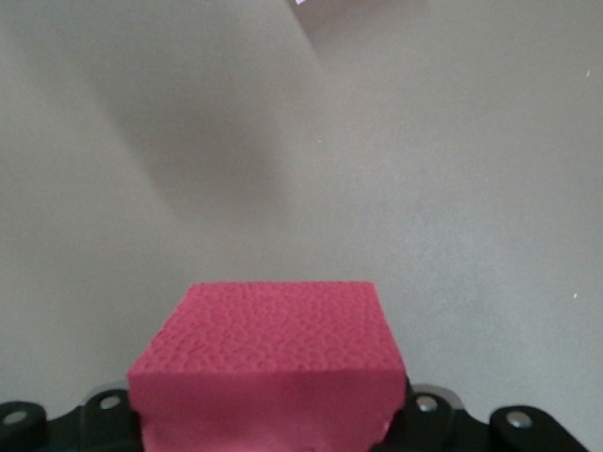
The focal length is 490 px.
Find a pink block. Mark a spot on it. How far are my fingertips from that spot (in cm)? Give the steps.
Where the fingertips would meet: at (280, 374), depth ≈ 16.4 cm
Pink block: at (269, 385), depth ≈ 10.8 cm
Ahead = object depth − fingertip depth = 10.8 − 16.4 = -5.6 cm
Right of the fingertips ≈ 0.1 cm
Down from the fingertips ≈ -1.9 cm
Distance = √(ahead² + right² + down²) = √((-5.6)² + 0.1² + (-1.9)²) = 5.9 cm
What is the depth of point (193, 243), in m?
0.288
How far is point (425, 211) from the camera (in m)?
0.284
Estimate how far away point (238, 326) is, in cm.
12.9
